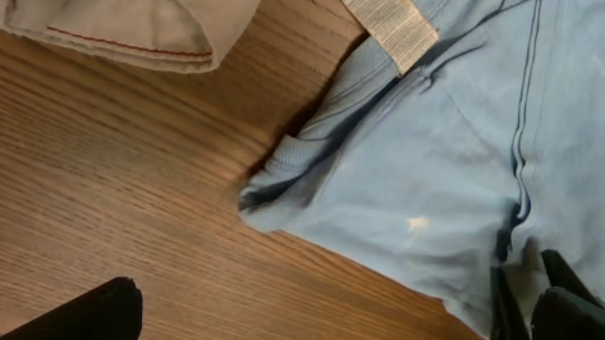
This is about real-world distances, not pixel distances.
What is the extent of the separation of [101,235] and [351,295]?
0.152 metres

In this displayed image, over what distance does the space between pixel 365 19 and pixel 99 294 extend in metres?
0.160

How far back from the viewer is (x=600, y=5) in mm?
198

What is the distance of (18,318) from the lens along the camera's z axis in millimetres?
248

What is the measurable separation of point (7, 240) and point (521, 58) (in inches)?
11.19

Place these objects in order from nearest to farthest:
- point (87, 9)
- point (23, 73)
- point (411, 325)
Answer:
point (87, 9) → point (23, 73) → point (411, 325)

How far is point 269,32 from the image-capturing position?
195 mm

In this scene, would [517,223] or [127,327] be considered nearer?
[127,327]

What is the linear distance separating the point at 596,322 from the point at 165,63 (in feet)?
0.487

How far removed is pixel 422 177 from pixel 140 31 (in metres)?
0.161

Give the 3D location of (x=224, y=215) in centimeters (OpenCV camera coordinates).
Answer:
(-4.2, 2.5, 23.6)

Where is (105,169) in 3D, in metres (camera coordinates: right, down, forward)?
(-0.097, -0.001, 0.216)

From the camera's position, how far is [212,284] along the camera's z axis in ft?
0.835

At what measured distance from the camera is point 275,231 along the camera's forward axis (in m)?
0.244

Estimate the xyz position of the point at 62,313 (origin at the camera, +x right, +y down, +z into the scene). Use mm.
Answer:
(-42, 25, 78)

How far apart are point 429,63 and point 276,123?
0.083 metres

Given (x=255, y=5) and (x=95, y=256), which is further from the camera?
(x=95, y=256)

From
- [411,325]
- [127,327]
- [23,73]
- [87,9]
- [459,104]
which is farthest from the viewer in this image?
[411,325]

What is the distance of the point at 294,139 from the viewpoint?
0.211m

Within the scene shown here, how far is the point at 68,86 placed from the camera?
0.197 m

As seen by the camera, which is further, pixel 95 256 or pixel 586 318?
pixel 95 256

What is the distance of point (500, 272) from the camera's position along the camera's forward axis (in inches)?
10.41

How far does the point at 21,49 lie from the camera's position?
188mm
